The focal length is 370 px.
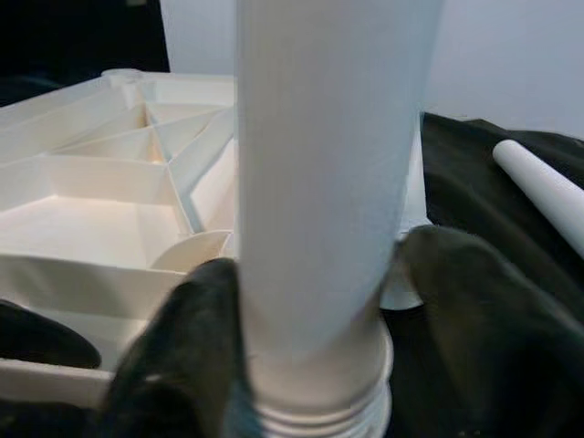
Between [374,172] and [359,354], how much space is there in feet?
0.15

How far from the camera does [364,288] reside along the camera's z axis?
8.0 cm

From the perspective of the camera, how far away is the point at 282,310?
0.08 metres

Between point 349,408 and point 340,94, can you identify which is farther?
point 349,408

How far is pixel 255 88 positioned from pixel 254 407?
0.232ft

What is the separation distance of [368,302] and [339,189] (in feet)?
0.10

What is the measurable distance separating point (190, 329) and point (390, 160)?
48mm

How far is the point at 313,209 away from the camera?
0.07m

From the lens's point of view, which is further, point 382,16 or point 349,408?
point 349,408

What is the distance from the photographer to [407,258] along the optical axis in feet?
0.27

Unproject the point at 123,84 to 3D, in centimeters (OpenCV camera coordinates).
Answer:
(-21.1, -16.3, 46.3)

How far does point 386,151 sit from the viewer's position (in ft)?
0.22

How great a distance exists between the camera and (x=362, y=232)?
0.07m

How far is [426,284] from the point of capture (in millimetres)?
75

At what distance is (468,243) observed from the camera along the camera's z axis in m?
0.07

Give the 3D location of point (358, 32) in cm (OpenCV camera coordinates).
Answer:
(1.0, -2.8, 5.7)

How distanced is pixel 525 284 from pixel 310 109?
4.9 cm

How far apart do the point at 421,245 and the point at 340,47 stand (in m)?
0.04

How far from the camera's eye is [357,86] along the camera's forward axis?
0.199 feet

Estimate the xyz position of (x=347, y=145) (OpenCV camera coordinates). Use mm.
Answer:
(10, -12, 65)
